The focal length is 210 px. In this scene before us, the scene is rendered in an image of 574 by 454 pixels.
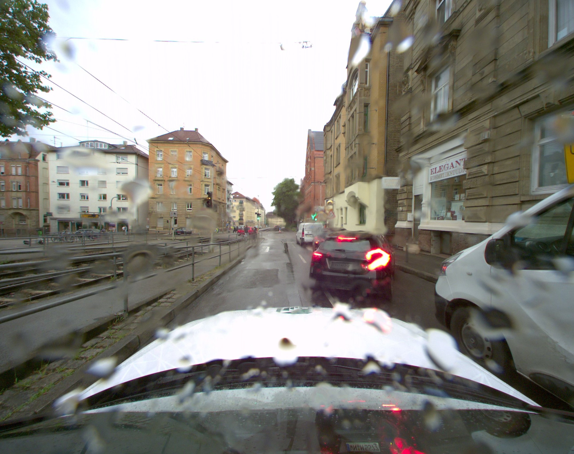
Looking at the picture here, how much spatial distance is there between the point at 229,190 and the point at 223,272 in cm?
7379

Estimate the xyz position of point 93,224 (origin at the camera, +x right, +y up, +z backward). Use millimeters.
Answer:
(-43085, 295, -46794)

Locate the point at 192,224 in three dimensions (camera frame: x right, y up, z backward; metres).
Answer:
(-21.59, 0.25, -46.90)

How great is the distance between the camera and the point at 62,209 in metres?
45.7

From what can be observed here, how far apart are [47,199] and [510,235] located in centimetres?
7257

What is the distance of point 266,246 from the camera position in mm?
17356

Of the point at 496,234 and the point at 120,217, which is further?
the point at 120,217

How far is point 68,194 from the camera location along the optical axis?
49.1 metres

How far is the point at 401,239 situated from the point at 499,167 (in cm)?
555

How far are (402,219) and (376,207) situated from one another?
368cm

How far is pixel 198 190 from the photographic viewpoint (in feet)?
153

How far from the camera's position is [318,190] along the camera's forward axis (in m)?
53.2

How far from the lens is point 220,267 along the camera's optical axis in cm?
754

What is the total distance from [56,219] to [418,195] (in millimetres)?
66053

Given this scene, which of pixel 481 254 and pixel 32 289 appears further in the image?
pixel 32 289

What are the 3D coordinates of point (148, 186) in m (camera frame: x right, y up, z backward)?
(-30.53, 8.38, -46.04)

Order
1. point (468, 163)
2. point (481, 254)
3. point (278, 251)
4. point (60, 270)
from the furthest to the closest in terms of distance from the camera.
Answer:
point (278, 251) → point (60, 270) → point (468, 163) → point (481, 254)

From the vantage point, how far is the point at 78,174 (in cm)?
4548

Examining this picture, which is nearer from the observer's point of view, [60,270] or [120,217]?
[60,270]

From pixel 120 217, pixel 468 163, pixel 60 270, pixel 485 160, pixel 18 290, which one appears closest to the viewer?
pixel 18 290

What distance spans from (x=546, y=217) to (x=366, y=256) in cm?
275

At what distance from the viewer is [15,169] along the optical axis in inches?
1754

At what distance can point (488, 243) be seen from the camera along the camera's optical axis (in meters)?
1.91
